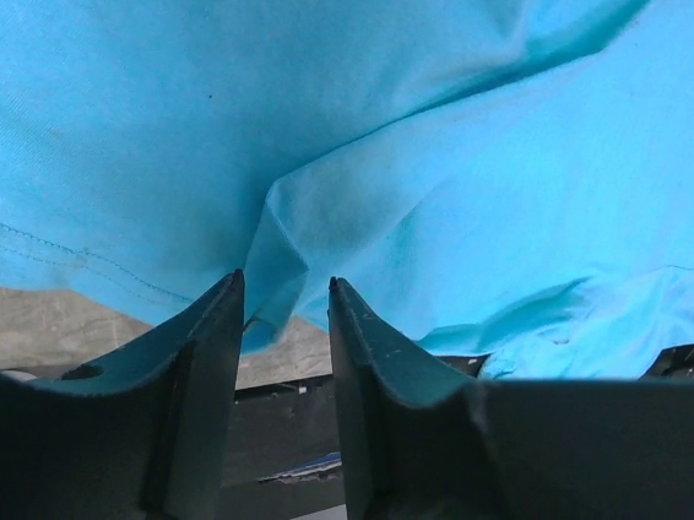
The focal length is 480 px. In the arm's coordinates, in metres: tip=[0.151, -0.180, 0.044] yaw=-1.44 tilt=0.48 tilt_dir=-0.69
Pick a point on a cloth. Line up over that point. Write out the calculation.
Cloth: pixel (438, 120)
Spot straight below the gripper: (264, 246)
Offset right in the image ≈ 0.062 m
Offset up in the image ≈ 0.040 m
Image right, in the arm's axes = (cos(yaw), sin(yaw)) = (cos(-1.44), sin(-1.44)) = (0.130, -0.991)
Image up, in the arm's axes = (-sin(yaw), cos(yaw)) = (0.991, 0.130)
Move = offset right × image right + offset up × image up = 0.062 × (0.130, -0.991) + 0.040 × (0.991, 0.130) = (0.048, -0.056) m
Target = tip + move = (0.151, -0.180) + (0.048, -0.056) = (0.199, -0.236) m
Distance to move = √(0.048² + (-0.056)²) = 0.074 m
Lined up to begin with (within 0.02 m)? 0.074 ≥ 0.02, so no
